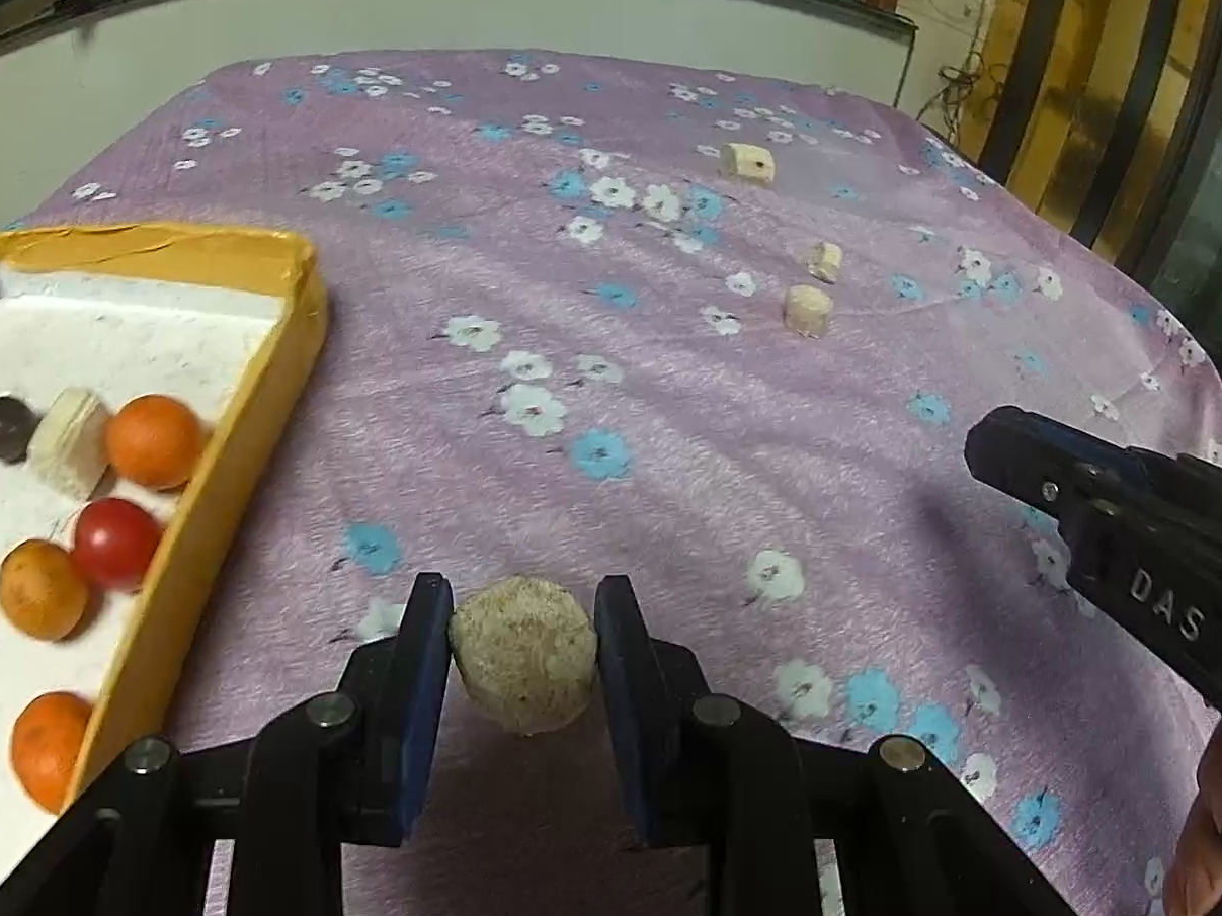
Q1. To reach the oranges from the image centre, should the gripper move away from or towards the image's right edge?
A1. away from

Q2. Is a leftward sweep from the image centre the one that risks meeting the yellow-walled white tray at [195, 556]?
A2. yes

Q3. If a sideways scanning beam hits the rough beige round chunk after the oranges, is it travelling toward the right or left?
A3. right

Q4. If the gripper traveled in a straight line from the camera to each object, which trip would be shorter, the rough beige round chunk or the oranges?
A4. the rough beige round chunk

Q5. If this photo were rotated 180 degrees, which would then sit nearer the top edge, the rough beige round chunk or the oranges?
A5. the rough beige round chunk

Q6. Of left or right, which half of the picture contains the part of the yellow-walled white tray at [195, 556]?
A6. left

